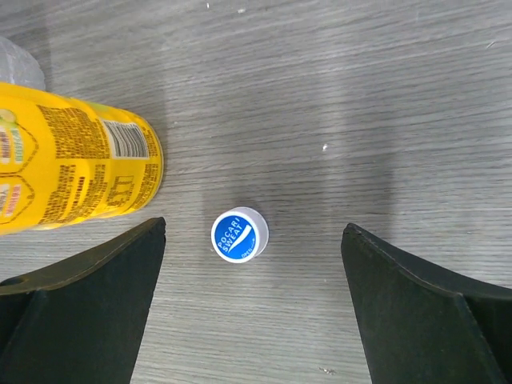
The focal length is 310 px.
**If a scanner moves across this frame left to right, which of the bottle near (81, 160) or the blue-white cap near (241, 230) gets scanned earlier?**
The bottle.

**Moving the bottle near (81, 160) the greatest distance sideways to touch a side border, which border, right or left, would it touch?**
Right.

